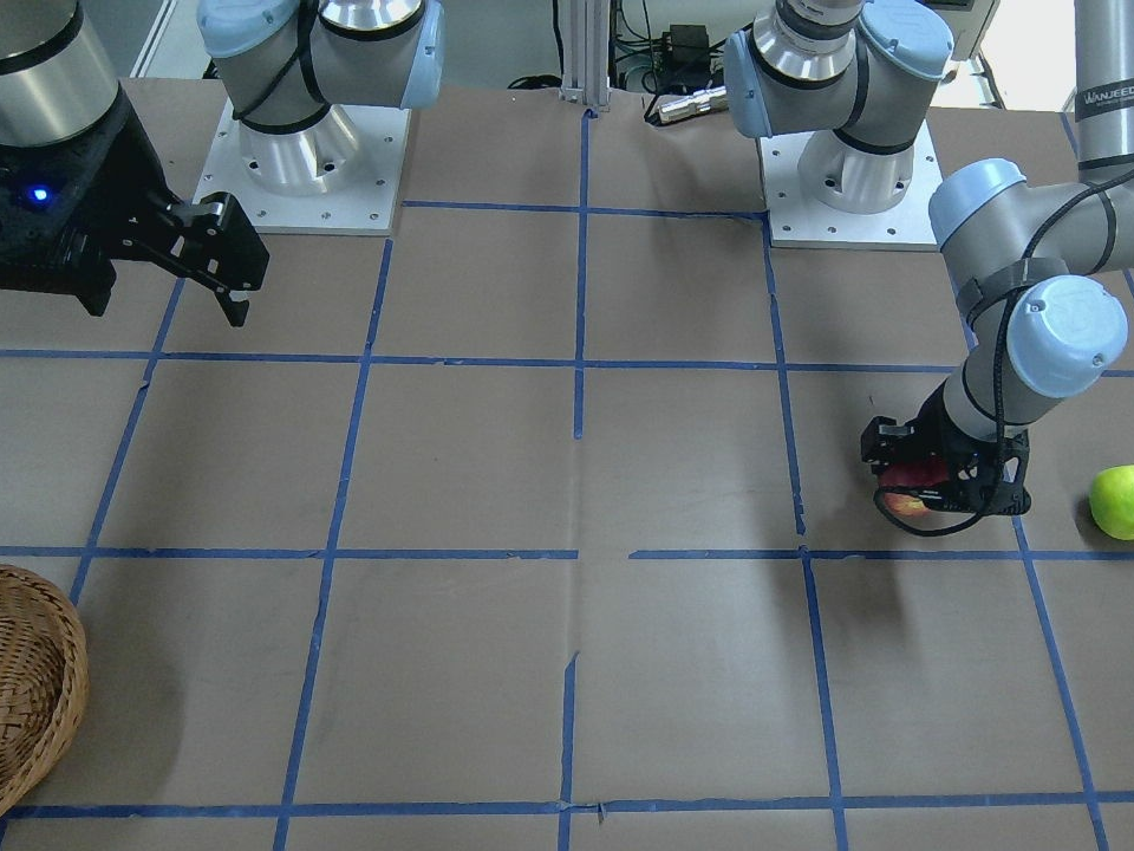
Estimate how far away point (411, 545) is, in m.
0.852
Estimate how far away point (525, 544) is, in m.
0.857
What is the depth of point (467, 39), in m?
2.303
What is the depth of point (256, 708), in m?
0.766
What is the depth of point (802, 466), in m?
0.912
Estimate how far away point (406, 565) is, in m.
0.838
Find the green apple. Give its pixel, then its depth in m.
(1126, 501), 0.841 m
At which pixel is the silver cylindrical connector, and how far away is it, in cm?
(708, 102), 117.3 cm
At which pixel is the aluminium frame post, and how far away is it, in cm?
(585, 23), 108.7 cm
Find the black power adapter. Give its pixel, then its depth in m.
(686, 49), 2.229 m
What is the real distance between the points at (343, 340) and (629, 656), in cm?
49.9
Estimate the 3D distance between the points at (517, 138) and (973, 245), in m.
0.734
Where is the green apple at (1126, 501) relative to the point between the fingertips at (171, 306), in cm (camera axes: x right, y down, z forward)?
81.4, 15.6, 28.3
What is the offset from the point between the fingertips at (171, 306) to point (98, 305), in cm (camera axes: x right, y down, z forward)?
-4.4, 0.1, -0.9
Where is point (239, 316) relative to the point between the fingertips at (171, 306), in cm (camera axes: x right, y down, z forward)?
5.0, 0.8, -0.8
